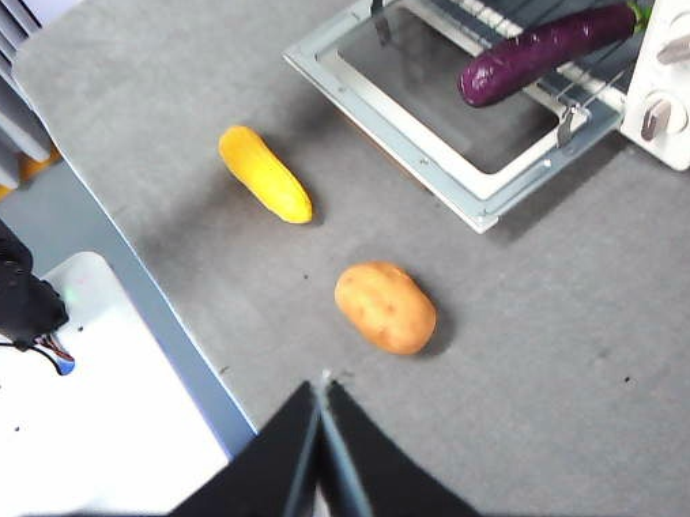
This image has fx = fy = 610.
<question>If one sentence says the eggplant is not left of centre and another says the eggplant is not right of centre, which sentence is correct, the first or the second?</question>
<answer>the first</answer>
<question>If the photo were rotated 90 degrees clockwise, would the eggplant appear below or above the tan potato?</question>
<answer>below</answer>
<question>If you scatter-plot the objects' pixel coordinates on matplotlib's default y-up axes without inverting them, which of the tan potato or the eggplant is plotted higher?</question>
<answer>the tan potato</answer>
